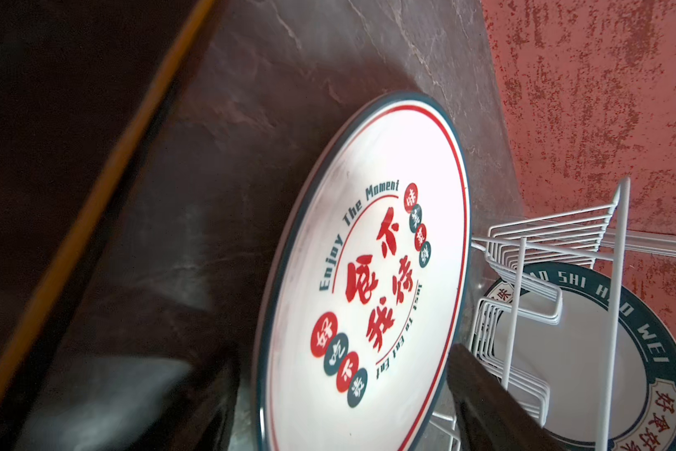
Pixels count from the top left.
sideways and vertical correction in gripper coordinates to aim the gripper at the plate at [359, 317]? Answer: right 1.0 centimetres, down 2.9 centimetres
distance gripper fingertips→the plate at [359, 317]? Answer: 5.3 centimetres
